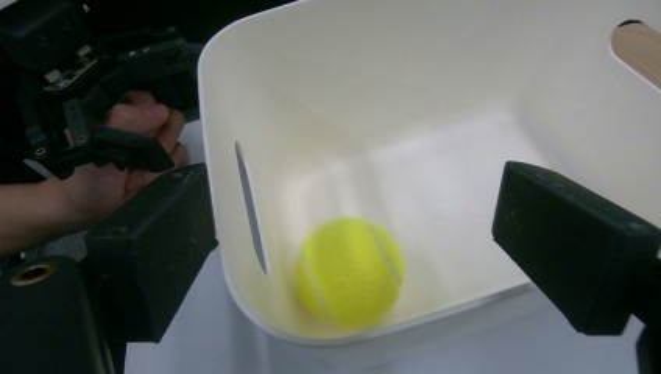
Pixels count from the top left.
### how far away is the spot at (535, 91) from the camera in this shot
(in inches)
About 11.1 inches.

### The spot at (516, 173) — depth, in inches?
About 3.5 inches.

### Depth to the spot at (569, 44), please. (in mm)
About 242 millimetres.

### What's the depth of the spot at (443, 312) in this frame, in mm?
About 94 millimetres.

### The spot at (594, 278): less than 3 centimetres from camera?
No.

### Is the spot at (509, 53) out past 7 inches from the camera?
Yes.

